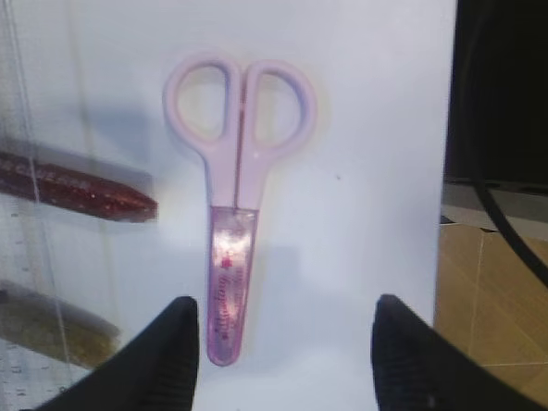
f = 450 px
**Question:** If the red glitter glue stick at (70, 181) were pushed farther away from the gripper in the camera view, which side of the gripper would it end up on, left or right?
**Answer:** left

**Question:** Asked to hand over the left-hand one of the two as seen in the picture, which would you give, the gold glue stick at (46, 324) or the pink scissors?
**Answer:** the gold glue stick

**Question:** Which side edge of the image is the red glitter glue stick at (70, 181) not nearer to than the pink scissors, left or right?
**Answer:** right

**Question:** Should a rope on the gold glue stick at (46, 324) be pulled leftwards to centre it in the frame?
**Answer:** no

